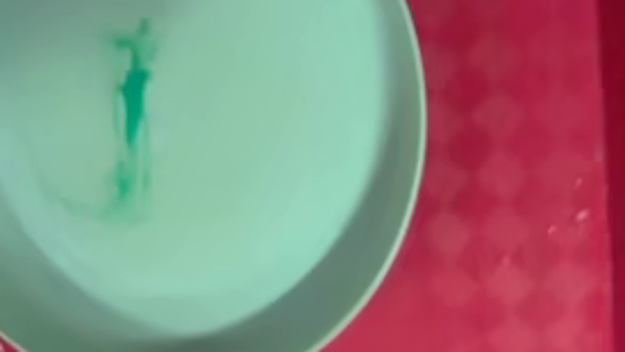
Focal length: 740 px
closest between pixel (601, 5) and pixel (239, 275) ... pixel (601, 5)
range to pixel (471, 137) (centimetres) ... 23
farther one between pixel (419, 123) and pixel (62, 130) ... pixel (62, 130)
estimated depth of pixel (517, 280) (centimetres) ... 23
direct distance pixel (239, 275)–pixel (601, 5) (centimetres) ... 14
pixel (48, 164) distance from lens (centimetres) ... 26
